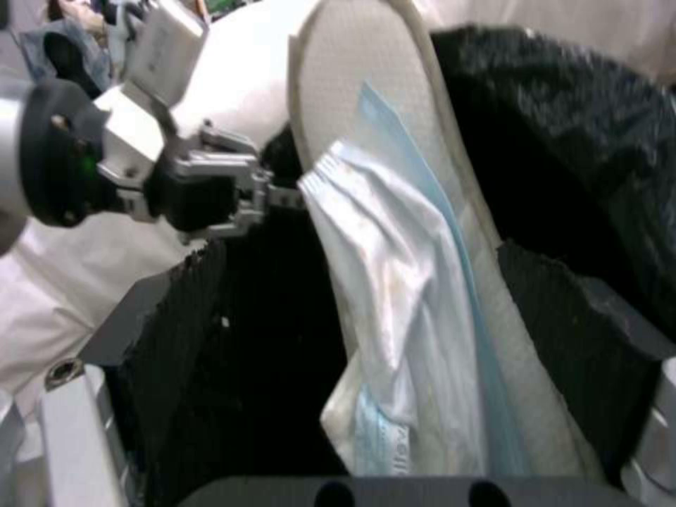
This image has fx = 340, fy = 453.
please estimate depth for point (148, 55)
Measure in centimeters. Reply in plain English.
The depth is 19.2 centimeters.
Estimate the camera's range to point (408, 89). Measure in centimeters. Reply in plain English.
Point (408, 89) sits about 15.4 centimeters away.
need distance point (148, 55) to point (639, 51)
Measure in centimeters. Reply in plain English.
My estimate is 65.4 centimeters.
